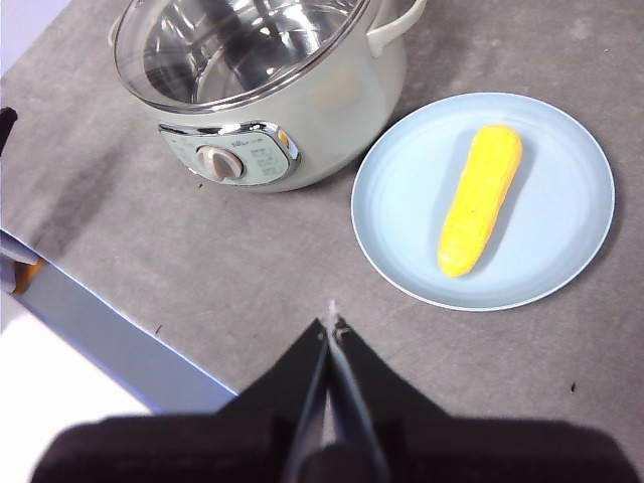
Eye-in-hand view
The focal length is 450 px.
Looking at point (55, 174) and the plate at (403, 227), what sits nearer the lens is the plate at (403, 227).
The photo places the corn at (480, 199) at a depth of 0.345 m.
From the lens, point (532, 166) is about 0.382 m away.
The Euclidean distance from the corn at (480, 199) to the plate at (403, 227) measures 0.072 m.
